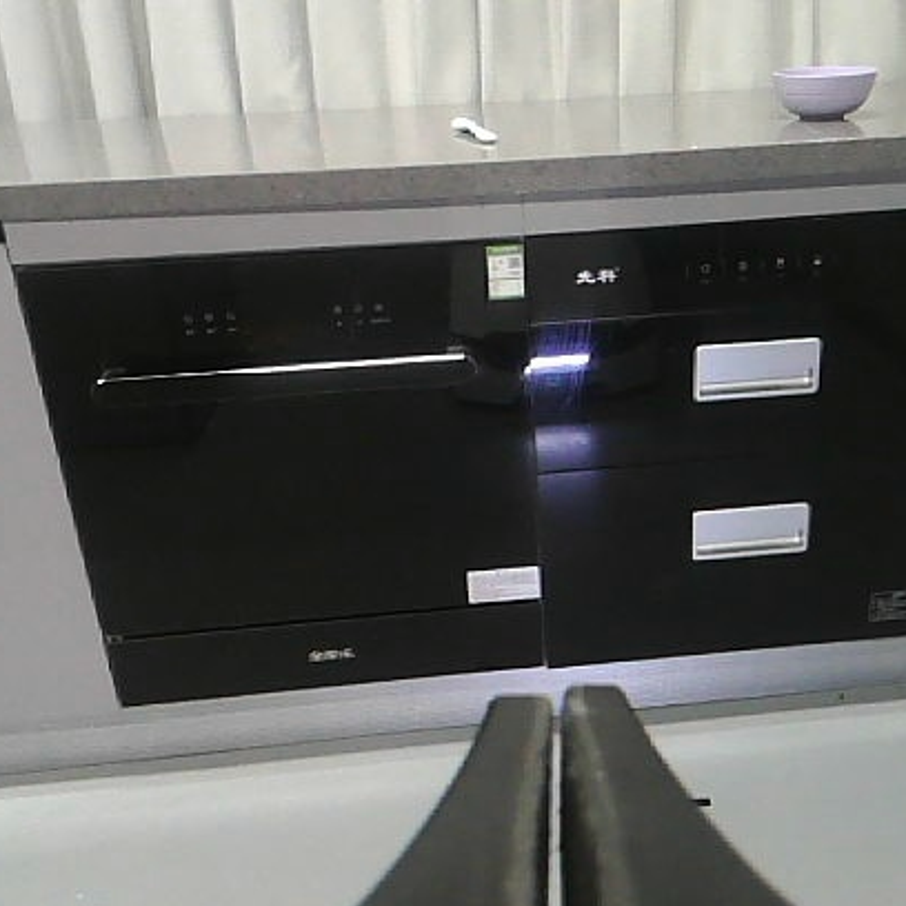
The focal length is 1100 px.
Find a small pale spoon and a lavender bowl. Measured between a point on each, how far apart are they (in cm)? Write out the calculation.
Small pale spoon: at (469, 127), depth ≈ 145.1 cm
Lavender bowl: at (824, 89), depth ≈ 149.5 cm
Offset across the image ≈ 48.1 cm
Depth offset = 149.5 - 145.1 = 4.4 cm
Distance = √(offset across the image² + depth offset²) = √(48.1² + 4.4²) = 48.3 cm
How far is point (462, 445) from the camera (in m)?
1.430
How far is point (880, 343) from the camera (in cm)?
139.9
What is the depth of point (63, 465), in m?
1.341
